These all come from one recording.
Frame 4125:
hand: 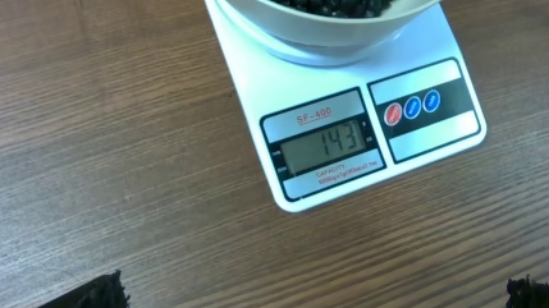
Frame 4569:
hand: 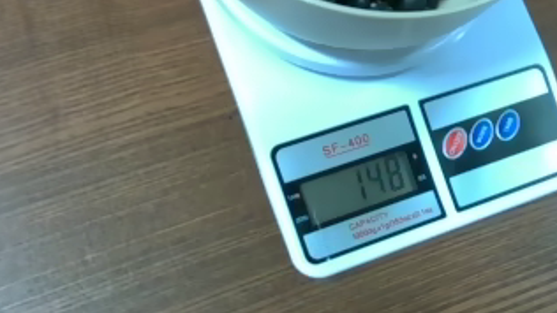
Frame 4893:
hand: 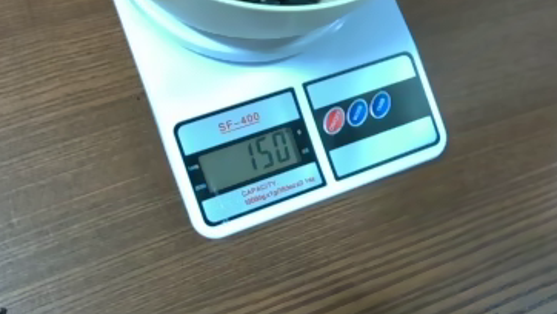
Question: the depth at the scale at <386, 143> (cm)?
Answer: It's about 27.9 cm away.

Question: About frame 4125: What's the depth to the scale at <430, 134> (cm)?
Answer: Estimated at 26.3 cm.

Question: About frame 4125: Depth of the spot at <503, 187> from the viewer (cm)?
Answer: Somewhere near 27.6 cm.

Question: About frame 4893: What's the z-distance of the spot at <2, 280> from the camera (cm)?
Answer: Looks like 24.1 cm.

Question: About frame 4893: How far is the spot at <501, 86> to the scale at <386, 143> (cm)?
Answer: That's roughly 9.9 cm.

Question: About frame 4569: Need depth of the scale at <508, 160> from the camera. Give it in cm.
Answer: It's roughly 26.2 cm from the lens.

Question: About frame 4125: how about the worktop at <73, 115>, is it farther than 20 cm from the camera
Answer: Yes.

